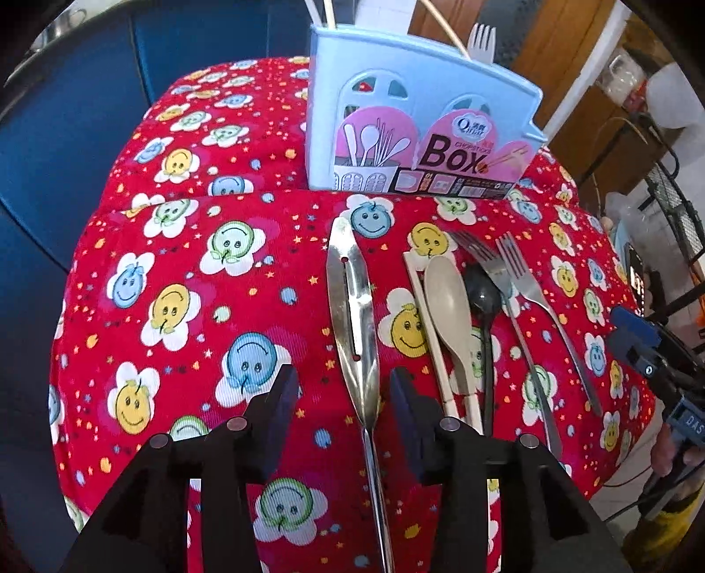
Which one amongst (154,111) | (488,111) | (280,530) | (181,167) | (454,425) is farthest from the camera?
(154,111)

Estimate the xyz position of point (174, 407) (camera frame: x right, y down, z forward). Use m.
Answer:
(-0.087, 0.053, 0.111)

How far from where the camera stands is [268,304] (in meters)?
0.137

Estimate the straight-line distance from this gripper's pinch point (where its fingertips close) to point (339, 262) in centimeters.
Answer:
5.8

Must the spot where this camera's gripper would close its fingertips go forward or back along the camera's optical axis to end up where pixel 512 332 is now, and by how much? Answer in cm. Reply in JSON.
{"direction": "forward", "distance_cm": 2.0}

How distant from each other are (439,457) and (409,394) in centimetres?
3.0

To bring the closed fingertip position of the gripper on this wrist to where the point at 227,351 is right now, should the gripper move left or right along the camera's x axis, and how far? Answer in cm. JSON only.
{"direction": "left", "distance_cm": 6.0}

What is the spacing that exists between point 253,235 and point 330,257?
50mm

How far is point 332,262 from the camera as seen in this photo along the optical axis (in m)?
0.146

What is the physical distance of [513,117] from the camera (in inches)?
4.99

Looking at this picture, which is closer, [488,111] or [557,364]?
[488,111]

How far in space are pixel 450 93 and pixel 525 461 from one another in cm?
17.6

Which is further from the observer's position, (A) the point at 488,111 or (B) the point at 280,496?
(A) the point at 488,111

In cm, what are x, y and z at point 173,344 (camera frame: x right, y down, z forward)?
(-9.1, 2.3, 12.2)

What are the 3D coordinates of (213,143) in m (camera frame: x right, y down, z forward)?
(-0.114, -0.136, 0.183)

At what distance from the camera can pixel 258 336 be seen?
0.430 feet

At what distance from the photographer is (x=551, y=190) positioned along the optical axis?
26.2 cm

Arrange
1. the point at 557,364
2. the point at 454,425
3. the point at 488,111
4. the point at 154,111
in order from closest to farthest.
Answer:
1. the point at 454,425
2. the point at 488,111
3. the point at 557,364
4. the point at 154,111

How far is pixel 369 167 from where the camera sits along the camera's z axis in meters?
0.163

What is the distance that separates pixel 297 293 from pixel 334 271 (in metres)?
0.023

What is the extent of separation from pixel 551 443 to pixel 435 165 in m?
0.205

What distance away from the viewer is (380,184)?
177mm

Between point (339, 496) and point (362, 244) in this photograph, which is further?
point (362, 244)

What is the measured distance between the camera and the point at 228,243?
0.488ft

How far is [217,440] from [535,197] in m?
0.344

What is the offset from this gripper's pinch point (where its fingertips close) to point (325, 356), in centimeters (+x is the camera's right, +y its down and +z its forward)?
(-1.0, -0.8, 0.2)

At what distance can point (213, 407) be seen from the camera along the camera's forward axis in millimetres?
115
